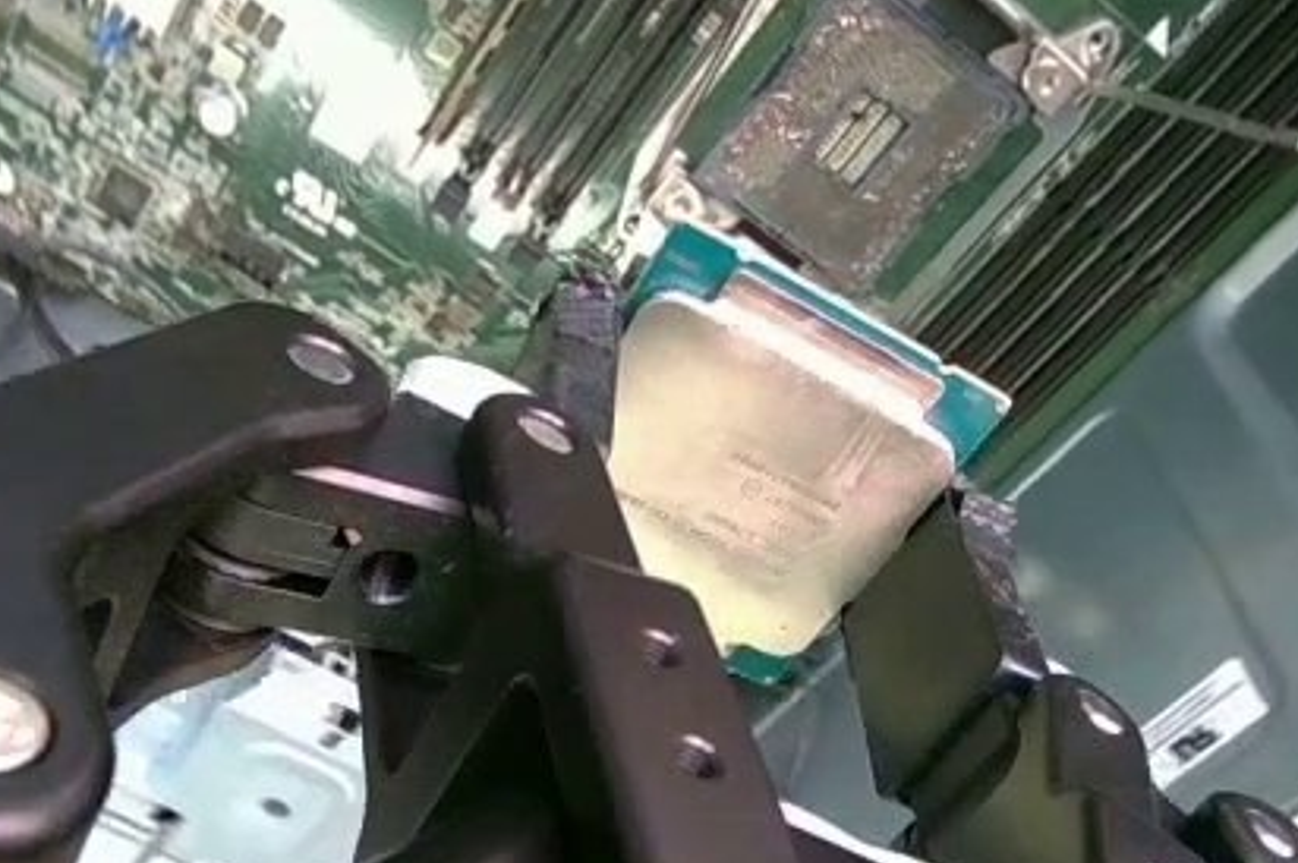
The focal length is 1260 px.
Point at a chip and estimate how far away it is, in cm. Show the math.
Position in the image: (877, 111)
Edge pixels: (773, 239), (943, 32)
Size in the image = √((943 - 773)² + (239 - 32)²) = 268 px
True size ≈ 5.7 cm
Distance from the camera = focal length × true size / size in the image = 1260 × 5.7 / 268 = 26.8 cm
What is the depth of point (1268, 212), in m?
0.29
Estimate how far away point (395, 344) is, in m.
0.32
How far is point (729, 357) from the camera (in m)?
0.14
